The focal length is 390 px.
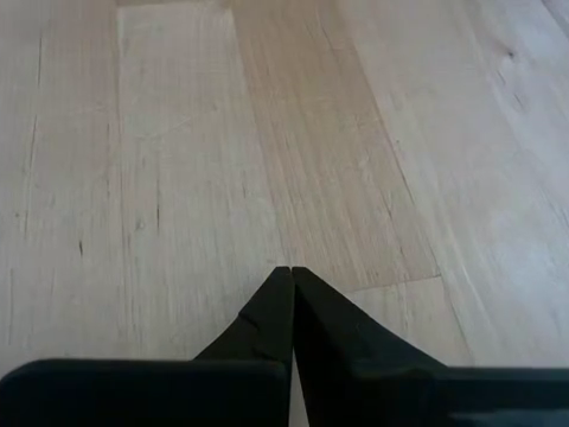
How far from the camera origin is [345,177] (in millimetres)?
158

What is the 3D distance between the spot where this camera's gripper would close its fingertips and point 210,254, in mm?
39

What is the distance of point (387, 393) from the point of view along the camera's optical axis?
47 millimetres

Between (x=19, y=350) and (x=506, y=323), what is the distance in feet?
0.528

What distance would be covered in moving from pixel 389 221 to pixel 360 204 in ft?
0.041

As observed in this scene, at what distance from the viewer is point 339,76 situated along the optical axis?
0.184 m

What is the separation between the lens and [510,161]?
6.82 inches

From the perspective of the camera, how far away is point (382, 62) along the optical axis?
7.54 inches

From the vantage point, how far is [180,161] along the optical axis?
15.4 centimetres

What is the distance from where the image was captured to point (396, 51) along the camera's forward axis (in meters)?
0.196

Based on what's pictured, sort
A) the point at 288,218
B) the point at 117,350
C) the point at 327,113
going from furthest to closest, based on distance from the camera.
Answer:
the point at 327,113
the point at 288,218
the point at 117,350

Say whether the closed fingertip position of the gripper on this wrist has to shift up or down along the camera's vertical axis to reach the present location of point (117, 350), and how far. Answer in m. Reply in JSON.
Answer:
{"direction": "down", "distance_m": 0.024}

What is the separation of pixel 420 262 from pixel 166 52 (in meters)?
0.144

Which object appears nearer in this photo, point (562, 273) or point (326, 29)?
point (562, 273)

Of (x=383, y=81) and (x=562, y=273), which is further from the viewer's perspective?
(x=383, y=81)

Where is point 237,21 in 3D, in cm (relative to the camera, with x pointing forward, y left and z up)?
(19.4, 2.4, 9.7)

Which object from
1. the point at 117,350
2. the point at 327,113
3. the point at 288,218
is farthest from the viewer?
the point at 327,113

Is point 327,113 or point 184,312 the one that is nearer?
point 184,312

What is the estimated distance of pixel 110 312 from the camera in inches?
4.84

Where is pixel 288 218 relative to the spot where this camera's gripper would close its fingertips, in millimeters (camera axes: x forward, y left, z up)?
(37, -1, 18)

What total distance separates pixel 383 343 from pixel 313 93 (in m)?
0.136

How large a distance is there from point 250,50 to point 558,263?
158mm

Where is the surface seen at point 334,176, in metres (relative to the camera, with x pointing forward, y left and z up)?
(0.158, -0.020, 0.015)

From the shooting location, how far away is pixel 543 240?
15.6cm

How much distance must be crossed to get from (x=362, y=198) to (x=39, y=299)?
0.120 m

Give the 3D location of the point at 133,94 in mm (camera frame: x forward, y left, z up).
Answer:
(163, 66, 52)

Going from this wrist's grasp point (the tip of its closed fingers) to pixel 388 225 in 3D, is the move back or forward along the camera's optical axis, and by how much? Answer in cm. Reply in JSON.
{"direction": "forward", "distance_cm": 3.3}
